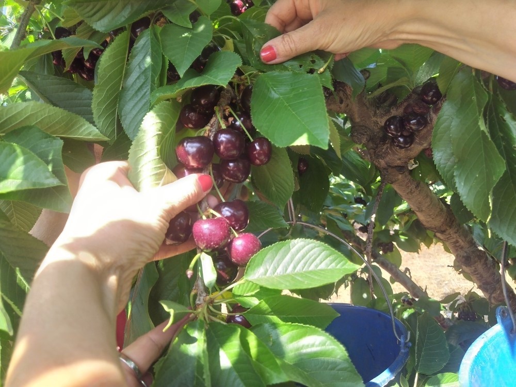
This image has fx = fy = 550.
closer to viewer the serrated leaf at (473, 146) vs the spot at pixel (385, 115):
The serrated leaf at (473, 146).
viewer distance to the spot at pixel (218, 147):
413 mm.
the cluster of cherries at (413, 116) depth estimate:
564 mm.
the bucket handle at (360, 256) depth from viewpoint:
546 mm.
estimated depth of the cherry at (195, 151):
408 mm.
the spot at pixel (294, 105) camera distance:
392 mm.
camera-to-spot at pixel (260, 105) distance:
407 mm.
